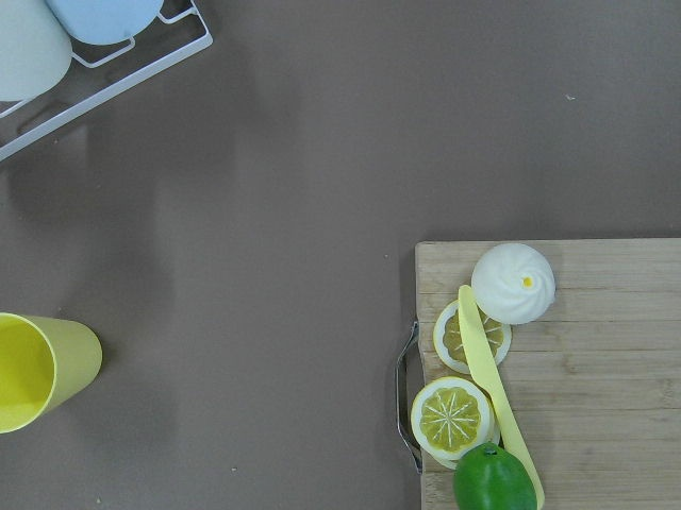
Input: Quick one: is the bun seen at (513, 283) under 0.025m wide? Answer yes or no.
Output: no
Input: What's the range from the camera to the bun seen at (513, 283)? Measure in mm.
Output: It's 343mm away.
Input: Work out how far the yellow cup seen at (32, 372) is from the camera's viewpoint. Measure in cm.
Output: Roughly 38.3cm from the viewpoint.
